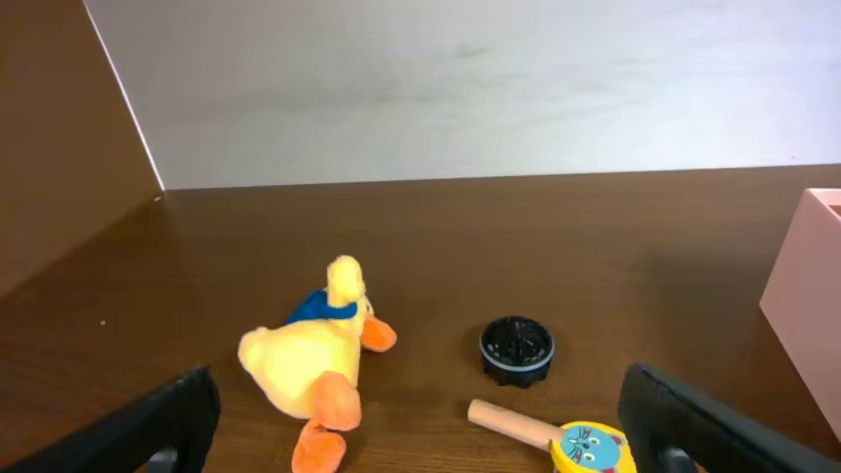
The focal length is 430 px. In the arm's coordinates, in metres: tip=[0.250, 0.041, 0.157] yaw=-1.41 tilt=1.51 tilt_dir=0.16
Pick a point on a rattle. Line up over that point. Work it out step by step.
Rattle: pixel (559, 438)
Spot straight below the gripper: below the image
Error right in the image ≈ 0.066 m
Error up in the image ≈ 0.089 m
Image right, in the arm's axes = (cos(yaw), sin(yaw)) = (cos(-1.41), sin(-1.41)) = (0.160, -0.987)
Image up, in the arm's axes = (-sin(yaw), cos(yaw)) = (0.987, 0.160)
Move = error right * image right + error up * image up = 0.066 * (0.160, -0.987) + 0.089 * (0.987, 0.160) = (0.098, -0.051) m
Goal = tip + move = (0.250, 0.041) + (0.098, -0.051) = (0.348, -0.010) m
Length of the move = sqrt(0.098^2 + (-0.051)^2) = 0.110 m
Lined up already (within 0.02 m)? 0.110 >= 0.02, so no
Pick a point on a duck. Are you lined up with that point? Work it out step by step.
Duck: pixel (309, 368)
Spot straight below the gripper: below the image
Error right in the image ≈ -0.080 m
Error up in the image ≈ 0.124 m
Image right, in the arm's axes = (cos(yaw), sin(yaw)) = (cos(-1.41), sin(-1.41)) = (0.160, -0.987)
Image up, in the arm's axes = (-sin(yaw), cos(yaw)) = (0.987, 0.160)
Move = error right * image right + error up * image up = -0.080 * (0.160, -0.987) + 0.124 * (0.987, 0.160) = (0.110, 0.099) m
Goal = tip + move = (0.250, 0.041) + (0.110, 0.099) = (0.360, 0.140) m
Length of the move = sqrt(0.110^2 + 0.099^2) = 0.148 m
Lined up (within 0.02 m)? 0.148 >= 0.02, so no
